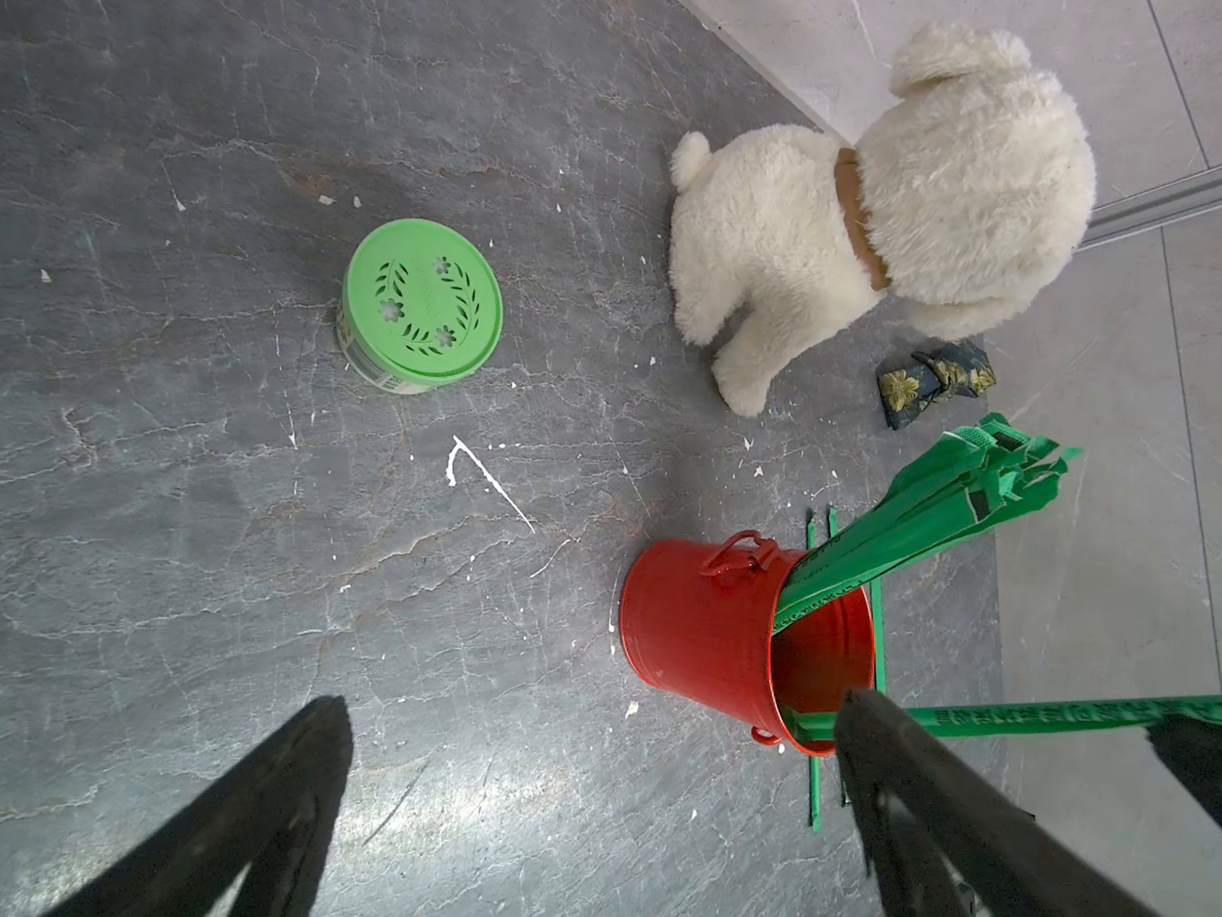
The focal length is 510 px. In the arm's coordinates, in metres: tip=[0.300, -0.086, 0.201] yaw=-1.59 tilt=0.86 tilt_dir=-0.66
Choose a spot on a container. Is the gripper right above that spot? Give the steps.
Container: at (698, 628)
Going straight down, the gripper lands at: (374, 615)
Error right in the image ~ 0.146 m
Error up in the image ~ -0.009 m
Image right, in the arm's axes = (cos(yaw), sin(yaw)) = (cos(-1.59), sin(-1.59)) = (-0.019, -1.000)
Image up, in the arm's axes = (-sin(yaw), cos(yaw)) = (1.000, -0.019)
Move = error right * image right + error up * image up = 0.146 * (-0.019, -1.000) + (-0.009) * (1.000, -0.019) = (-0.012, -0.146) m
New position = tip + move = (0.300, -0.086) + (-0.012, -0.146) = (0.288, -0.232) m
Distance to move = sqrt((-0.012)**2 + (-0.146)**2) = 0.146 m
Lined up (within 0.02 m)? 0.146 >= 0.02, so no
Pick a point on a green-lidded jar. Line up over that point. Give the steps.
Green-lidded jar: at (423, 307)
Going straight down, the gripper lands at: (374, 615)
Error right in the image ~ -0.001 m
Error up in the image ~ 0.125 m
Image right, in the arm's axes = (cos(yaw), sin(yaw)) = (cos(-1.59), sin(-1.59)) = (-0.019, -1.000)
Image up, in the arm's axes = (-sin(yaw), cos(yaw)) = (1.000, -0.019)
Move = error right * image right + error up * image up = -0.001 * (-0.019, -1.000) + 0.125 * (1.000, -0.019) = (0.125, -0.001) m
New position = tip + move = (0.300, -0.086) + (0.125, -0.001) = (0.425, -0.087) m
Distance to move = sqrt(0.125**2 + (-0.001)**2) = 0.125 m
Lined up before moving (within 0.02 m)? 0.125 >= 0.02, so no
